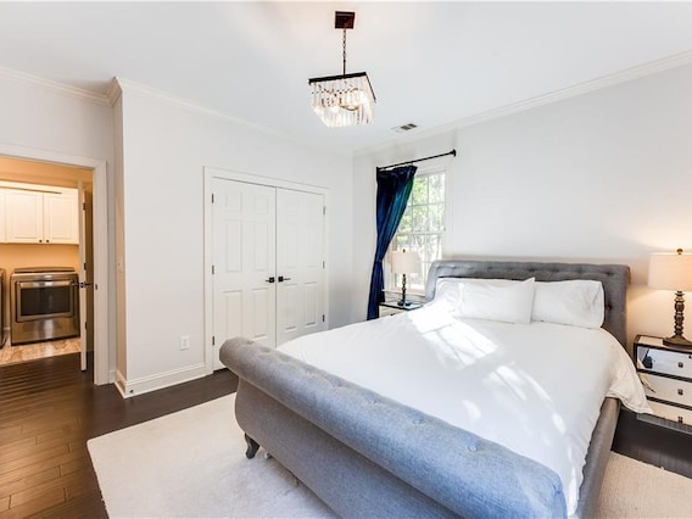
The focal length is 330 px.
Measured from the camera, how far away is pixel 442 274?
3.51 metres

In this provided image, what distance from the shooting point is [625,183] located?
264cm

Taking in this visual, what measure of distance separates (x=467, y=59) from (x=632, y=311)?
2369mm

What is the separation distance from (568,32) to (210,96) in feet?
9.28

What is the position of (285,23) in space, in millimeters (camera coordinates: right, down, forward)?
(-375, -1469, 2039)

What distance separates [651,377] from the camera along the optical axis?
2.26m

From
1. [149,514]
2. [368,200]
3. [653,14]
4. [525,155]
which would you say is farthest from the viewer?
[368,200]

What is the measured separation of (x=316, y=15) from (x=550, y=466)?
2.44 meters

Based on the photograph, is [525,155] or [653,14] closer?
[653,14]

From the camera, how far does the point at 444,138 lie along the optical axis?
3.76 meters

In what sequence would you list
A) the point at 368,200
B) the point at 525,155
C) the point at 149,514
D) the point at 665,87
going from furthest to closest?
the point at 368,200
the point at 525,155
the point at 665,87
the point at 149,514

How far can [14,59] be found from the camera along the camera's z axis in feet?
7.91

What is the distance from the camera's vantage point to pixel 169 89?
2.87 meters

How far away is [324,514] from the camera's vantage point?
157 centimetres

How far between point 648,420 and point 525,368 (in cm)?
156

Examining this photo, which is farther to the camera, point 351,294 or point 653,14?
point 351,294

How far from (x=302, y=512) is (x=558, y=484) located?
1.25 metres

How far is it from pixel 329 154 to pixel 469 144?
72.3 inches

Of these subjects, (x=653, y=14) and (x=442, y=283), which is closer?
(x=653, y=14)

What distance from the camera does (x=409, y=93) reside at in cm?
294

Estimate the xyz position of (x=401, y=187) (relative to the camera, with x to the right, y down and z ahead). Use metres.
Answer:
(0.69, -0.91, 4.09)

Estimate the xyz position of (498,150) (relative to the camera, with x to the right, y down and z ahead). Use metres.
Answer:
(1.56, -1.11, 3.33)

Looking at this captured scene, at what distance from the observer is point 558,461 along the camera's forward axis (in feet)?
3.46
